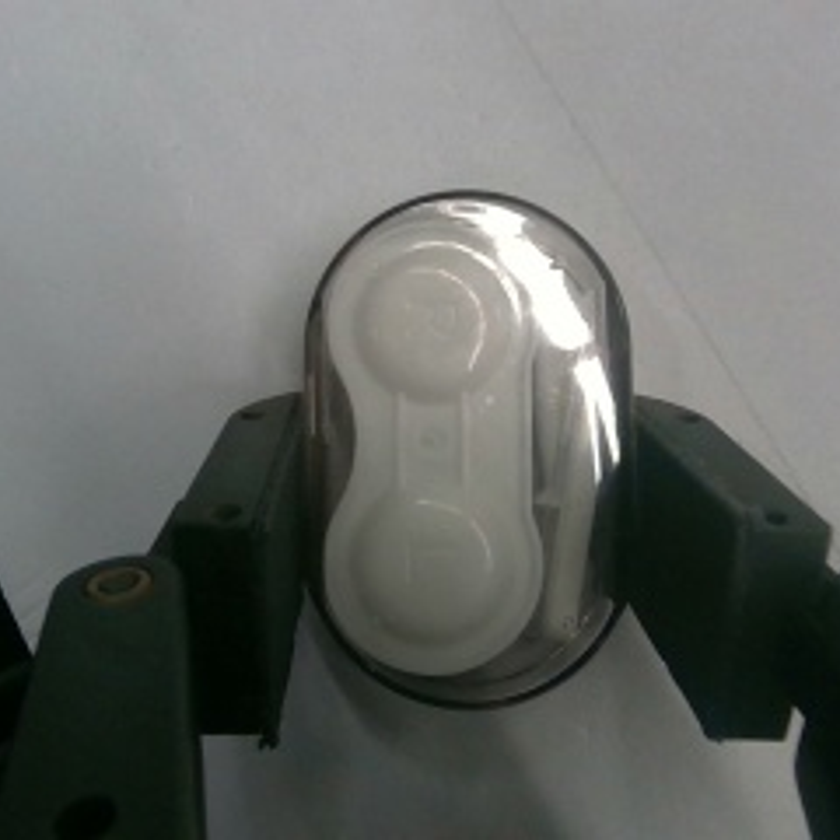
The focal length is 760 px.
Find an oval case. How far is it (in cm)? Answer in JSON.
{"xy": [467, 453], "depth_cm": 8.2}
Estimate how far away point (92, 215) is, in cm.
11.9
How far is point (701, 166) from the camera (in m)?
0.12
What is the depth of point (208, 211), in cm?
11.8
